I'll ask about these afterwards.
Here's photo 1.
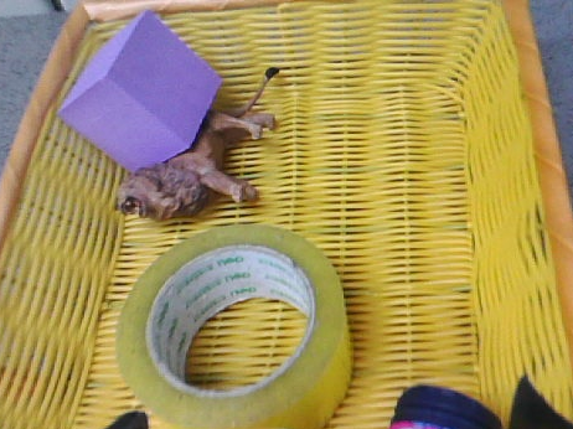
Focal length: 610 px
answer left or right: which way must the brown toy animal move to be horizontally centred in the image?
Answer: Right
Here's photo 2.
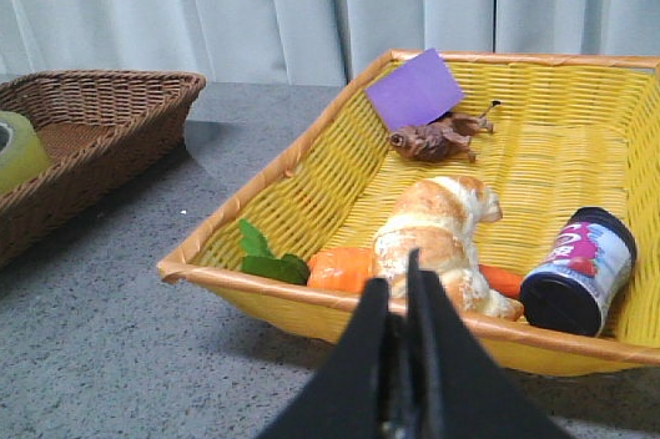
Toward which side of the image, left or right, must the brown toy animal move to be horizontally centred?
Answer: Left
